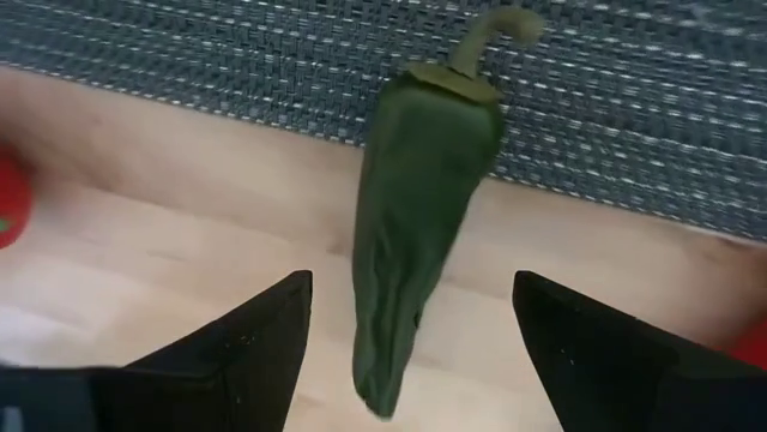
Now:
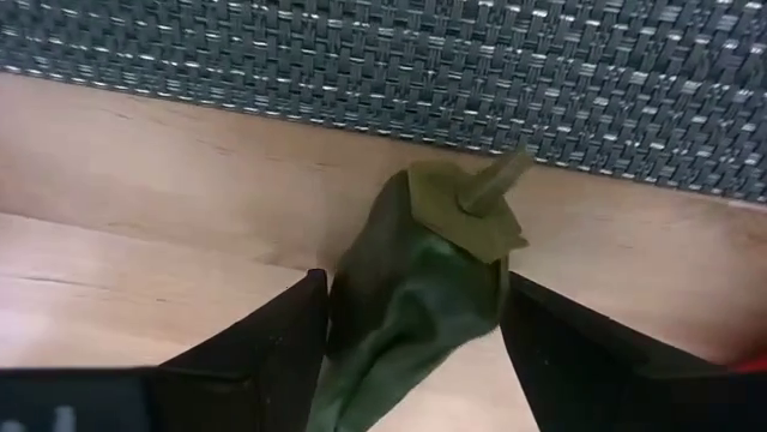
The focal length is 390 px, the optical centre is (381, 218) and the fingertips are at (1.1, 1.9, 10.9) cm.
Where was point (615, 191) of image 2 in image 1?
[598, 213]
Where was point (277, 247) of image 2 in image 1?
[337, 238]
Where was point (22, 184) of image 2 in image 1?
[159, 182]
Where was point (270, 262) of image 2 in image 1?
[330, 250]
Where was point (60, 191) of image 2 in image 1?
[185, 190]
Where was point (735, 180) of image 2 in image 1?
[689, 210]
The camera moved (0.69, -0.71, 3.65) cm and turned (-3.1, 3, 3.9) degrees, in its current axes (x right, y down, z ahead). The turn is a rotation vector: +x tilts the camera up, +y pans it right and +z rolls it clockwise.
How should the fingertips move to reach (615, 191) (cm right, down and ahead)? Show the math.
In image 1: (598, 213)
Lens distortion: small
Without the rotation = (598, 213) rotated by (3.1, -3, -3.9) degrees = (571, 179)
Shift in x = 571 − 615 = -44 px
Pixels from centre = 571 − 381 = 190 px
Depth = (focal length × move right − pixels from centre × move ahead) ÷ shift = (390 × 0.69 − 190 × 3.65) ÷ (-44) = (269.1 − 693.5) ÷ (-44) = -424.4 ÷ (-44) = 9.6 cm
Right of the camera = (x − centre x) × depth ÷ focal length = (615 − 381) × 9.6 ÷ 390 = 5.8 cm
Down from the camera = (y − centre y) × depth ÷ focal length = (191 − 218) × 9.6 ÷ 390 = -0.7 cm
From the fingertips = (right, down, depth) − fingertips = (5.8, -0.7, 9.6) − (1.1, 1.9, 10.9) = (4.7, -2.6, -1.3) cm
Between the fingers? no
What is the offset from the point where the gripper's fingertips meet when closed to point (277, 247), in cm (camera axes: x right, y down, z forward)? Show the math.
In image 1: (337, 238)
Lens distortion: small
Without the rotation = (337, 238) rotated by (3.1, -3, -3.9) degrees = (317, 221)
Shift in x = 317 − 277 = 40 px
Pixels from centre = 317 − 381 = -64 px
Depth = (focal length × move right − pixels from centre × move ahead) ÷ shift = (390 × 0.69 − (-64) × 3.65) ÷ 40 = (269.1 − (-233.6)) ÷ 40 = 502.7 ÷ 40 = 12.6 cm
Right of the camera = (x − centre x) × depth ÷ focal length = (277 − 381) × 12.6 ÷ 390 = -3.4 cm
Down from the camera = (y − centre y) × depth ÷ focal length = (247 − 218) × 12.6 ÷ 390 = 0.9 cm
From the fingertips = (right, down, depth) − fingertips = (-3.4, 0.9, 12.6) − (1.1, 1.9, 10.9) = (-4.5, -1.0, 1.7) cm
Between the fingers? no
